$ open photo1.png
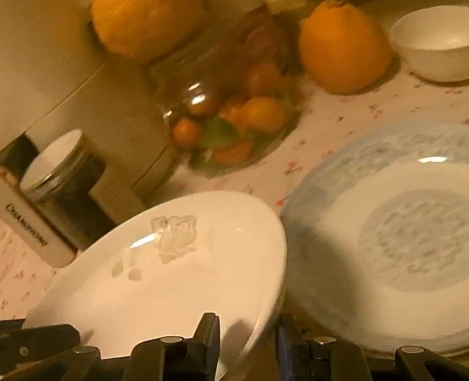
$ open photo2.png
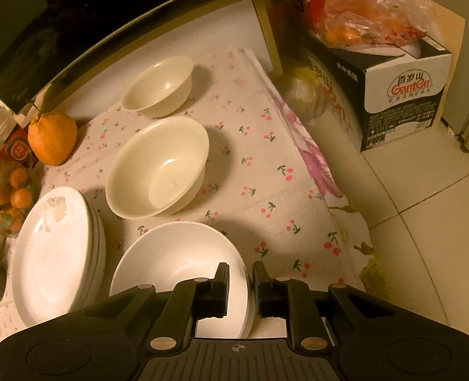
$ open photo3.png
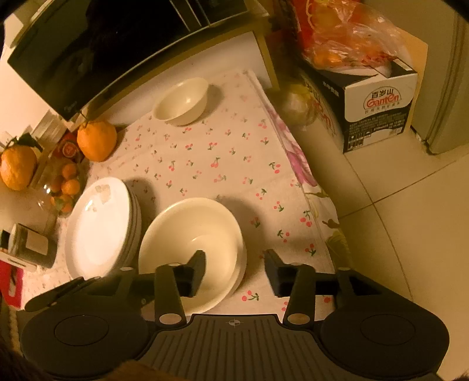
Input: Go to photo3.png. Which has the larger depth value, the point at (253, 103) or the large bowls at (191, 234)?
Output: the point at (253, 103)
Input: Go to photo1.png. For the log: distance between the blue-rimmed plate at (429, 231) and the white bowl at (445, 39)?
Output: ~0.249 meters
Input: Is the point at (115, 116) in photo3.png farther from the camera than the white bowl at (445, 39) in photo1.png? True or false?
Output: true
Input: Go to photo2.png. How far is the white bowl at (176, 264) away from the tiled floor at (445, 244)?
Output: ~0.509 meters
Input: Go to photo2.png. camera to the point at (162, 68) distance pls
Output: ~0.334 meters
